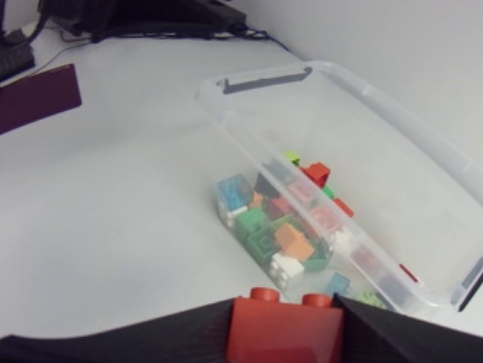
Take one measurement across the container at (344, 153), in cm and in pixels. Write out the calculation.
True span ≈ 22.9 cm
Opposite edges: (272, 277), (397, 103)
Span in the image = √((397 − 272)² + (277 − 103)²) = 214 px
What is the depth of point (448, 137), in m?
0.579
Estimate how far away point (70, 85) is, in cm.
55.7
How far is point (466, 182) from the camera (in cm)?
29.4
